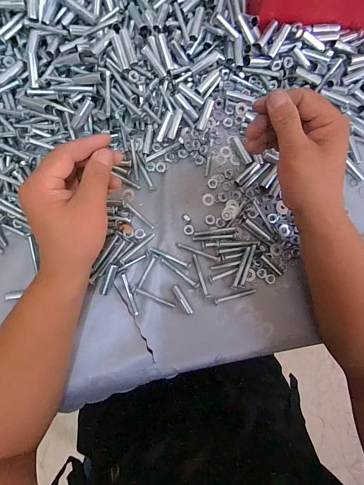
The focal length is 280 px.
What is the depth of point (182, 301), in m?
0.339
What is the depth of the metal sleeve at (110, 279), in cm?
33.3
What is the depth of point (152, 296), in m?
0.336
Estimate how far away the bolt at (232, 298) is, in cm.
34.7
